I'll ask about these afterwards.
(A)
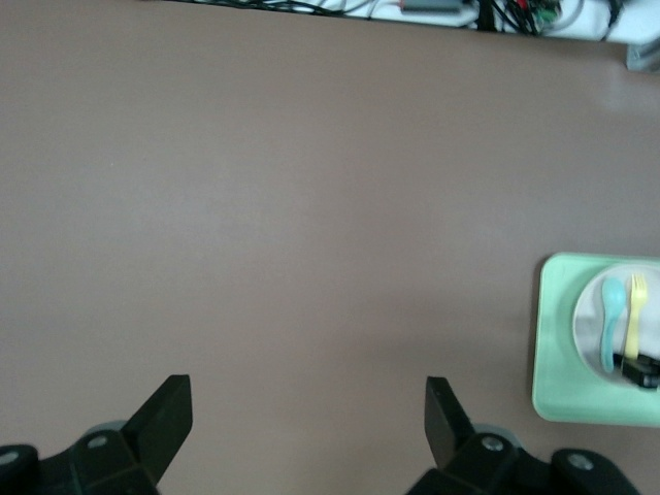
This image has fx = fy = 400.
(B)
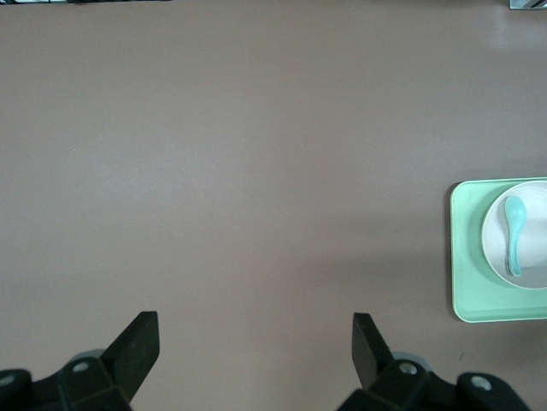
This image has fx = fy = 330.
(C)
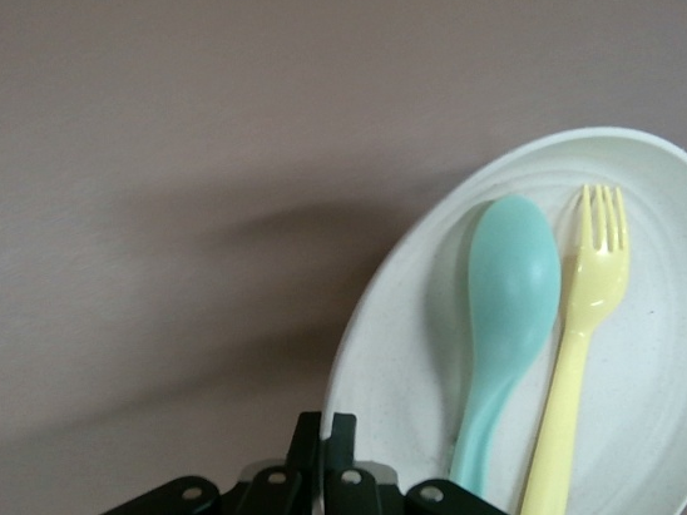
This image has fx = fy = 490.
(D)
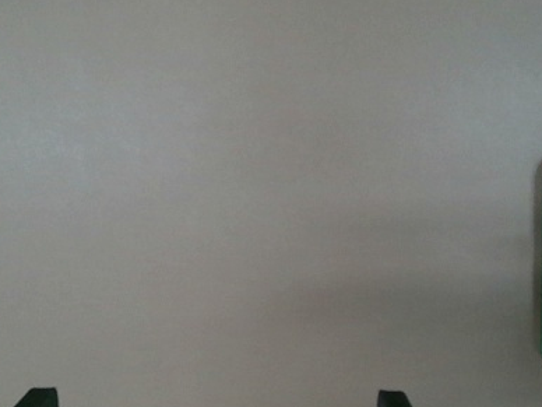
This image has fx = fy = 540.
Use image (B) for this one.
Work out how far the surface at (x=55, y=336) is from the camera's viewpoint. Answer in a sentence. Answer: The surface at (x=55, y=336) sits 24.2 inches from the camera.
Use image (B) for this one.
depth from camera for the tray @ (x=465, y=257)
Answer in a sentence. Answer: From the look of it, the tray @ (x=465, y=257) is 24.3 inches from the camera.
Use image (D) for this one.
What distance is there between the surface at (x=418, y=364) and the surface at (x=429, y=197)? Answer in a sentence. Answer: The segment joining the surface at (x=418, y=364) and the surface at (x=429, y=197) has a length of 7.6 inches.
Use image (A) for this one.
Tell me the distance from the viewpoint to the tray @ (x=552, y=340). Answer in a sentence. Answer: The camera sees the tray @ (x=552, y=340) at a depth of 25.1 inches.
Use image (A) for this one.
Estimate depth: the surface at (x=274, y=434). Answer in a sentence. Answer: Along the camera's viewing axis, the surface at (x=274, y=434) is 24.7 inches out.
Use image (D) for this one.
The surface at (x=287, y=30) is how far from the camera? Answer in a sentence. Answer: The range from the camera to the surface at (x=287, y=30) is 23.3 inches.
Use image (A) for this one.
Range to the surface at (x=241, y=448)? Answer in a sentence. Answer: The scene depth at the surface at (x=241, y=448) is 24.6 inches.
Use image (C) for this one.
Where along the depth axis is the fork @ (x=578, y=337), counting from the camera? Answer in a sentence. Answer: In camera coordinates, the fork @ (x=578, y=337) has a depth of 7.0 inches.
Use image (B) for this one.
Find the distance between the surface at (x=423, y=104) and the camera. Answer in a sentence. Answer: Along the camera's viewing axis, the surface at (x=423, y=104) is 23.7 inches out.
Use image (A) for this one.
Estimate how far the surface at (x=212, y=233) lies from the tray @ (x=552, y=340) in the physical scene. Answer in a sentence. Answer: The direct distance between the tray @ (x=552, y=340) and the surface at (x=212, y=233) works out to 22.3 inches.
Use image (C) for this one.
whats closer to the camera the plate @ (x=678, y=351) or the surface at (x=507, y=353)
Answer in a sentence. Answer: The nearer to the camera, of the plate @ (x=678, y=351) and the surface at (x=507, y=353), is the surface at (x=507, y=353).
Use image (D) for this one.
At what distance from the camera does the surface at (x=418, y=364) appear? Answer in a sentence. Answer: Relative to the camera, the surface at (x=418, y=364) sits at a depth of 24.6 inches.
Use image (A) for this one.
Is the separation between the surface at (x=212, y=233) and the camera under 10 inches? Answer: No.
